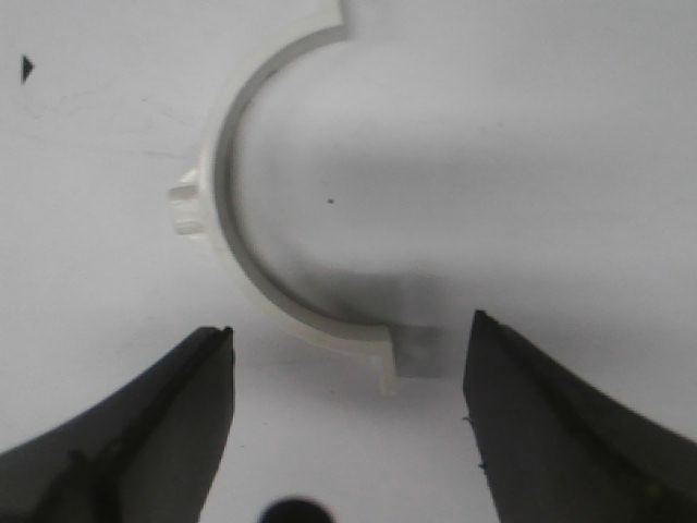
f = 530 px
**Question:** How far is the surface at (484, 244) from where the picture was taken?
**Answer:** Estimated at 20.9cm.

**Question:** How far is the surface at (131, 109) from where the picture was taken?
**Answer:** Estimated at 20.6cm.

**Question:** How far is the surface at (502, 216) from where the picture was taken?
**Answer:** Estimated at 20.8cm.

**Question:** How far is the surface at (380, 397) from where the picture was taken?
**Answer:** Estimated at 21.5cm.

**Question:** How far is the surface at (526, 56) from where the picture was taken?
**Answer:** Estimated at 20.2cm.

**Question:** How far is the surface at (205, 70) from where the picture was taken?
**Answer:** Estimated at 20.4cm.

